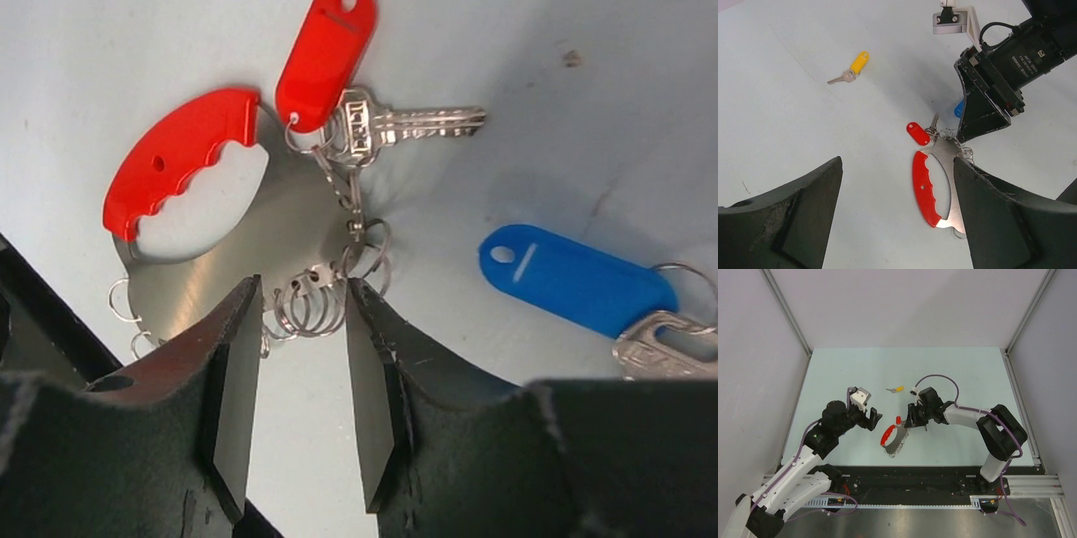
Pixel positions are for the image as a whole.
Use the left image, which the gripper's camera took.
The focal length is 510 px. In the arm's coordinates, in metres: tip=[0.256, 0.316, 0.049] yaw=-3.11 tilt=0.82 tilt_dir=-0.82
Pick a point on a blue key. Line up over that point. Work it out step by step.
Blue key: pixel (575, 278)
Going straight down, the gripper lands at: (356, 255)
Error right in the image ≈ 0.067 m
Error up in the image ≈ 0.009 m (measured parallel to the ground, though from here the point appears below the landing spot)
Image right, in the arm's axes = (cos(yaw), sin(yaw)) = (cos(-3.11), sin(-3.11)) = (-1.000, -0.032)
Image up, in the arm's axes = (-sin(yaw), cos(yaw)) = (0.032, -1.000)
Move = error right × image right + error up × image up = 0.067 × (-1.000, -0.032) + 0.009 × (0.032, -1.000) = (-0.067, -0.011) m
Target = tip + move = (0.256, 0.316) + (-0.067, -0.011) = (0.189, 0.305) m
Distance to move = √((-0.067)² + (-0.011)²) = 0.068 m
Lined up before moving (within 0.02 m)? 0.068 ≥ 0.02, so no
